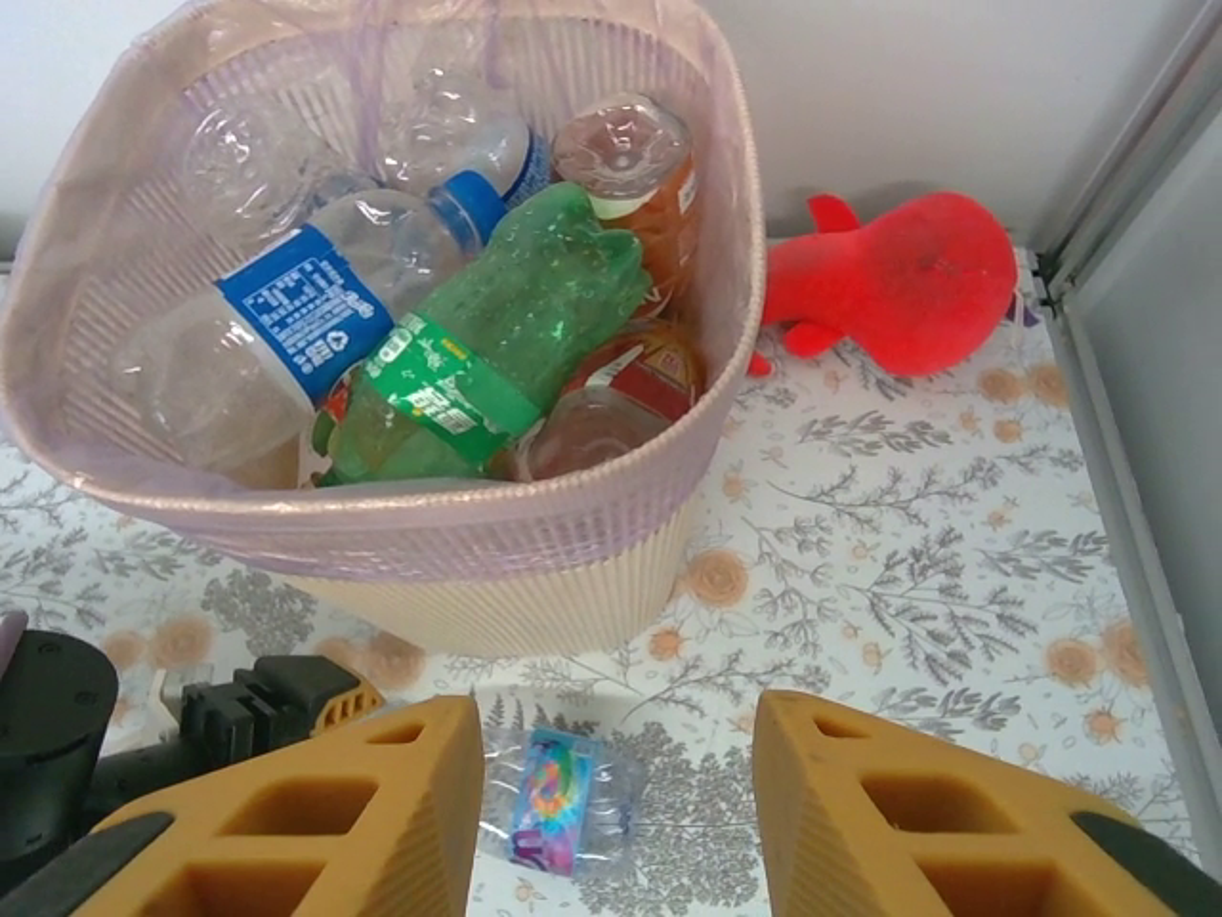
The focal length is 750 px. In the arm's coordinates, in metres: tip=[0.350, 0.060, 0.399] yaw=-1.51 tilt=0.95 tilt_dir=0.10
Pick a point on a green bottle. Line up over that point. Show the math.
Green bottle: at (478, 363)
Spot straight below the gripper: (658, 832)
Gap right in the picture ≈ -0.054 m
Gap up in the picture ≈ 0.136 m
Picture right, in the arm's axes = (cos(yaw), sin(yaw)) = (cos(-1.51), sin(-1.51)) = (0.061, -0.998)
Picture up, in the arm's axes = (-sin(yaw), cos(yaw)) = (0.998, 0.061)
Move = gap right × picture right + gap up × picture up = -0.054 × (0.061, -0.998) + 0.136 × (0.998, 0.061) = (0.132, 0.062) m
New position = tip + move = (0.350, 0.060) + (0.132, 0.062) = (0.482, 0.122) m
Length of the move = √(0.132² + 0.062²) = 0.146 m
Already lined up (within 0.02 m)? 0.146 ≥ 0.02, so no
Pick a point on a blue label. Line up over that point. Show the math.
Blue label: at (298, 295)
Spot straight below the gripper: (658, 832)
Gap right in the picture ≈ -0.118 m
Gap up in the picture ≈ 0.162 m
Picture right, in the arm's axes = (cos(yaw), sin(yaw)) = (cos(-1.51), sin(-1.51)) = (0.061, -0.998)
Picture up, in the arm's axes = (-sin(yaw), cos(yaw)) = (0.998, 0.061)
Move = gap right × picture right + gap up × picture up = -0.118 × (0.061, -0.998) + 0.162 × (0.998, 0.061) = (0.154, 0.128) m
New position = tip + move = (0.350, 0.060) + (0.154, 0.128) = (0.504, 0.188) m
Length of the move = √(0.154² + 0.128²) = 0.200 m
Already lined up (within 0.02 m)? 0.200 ≥ 0.02, so no
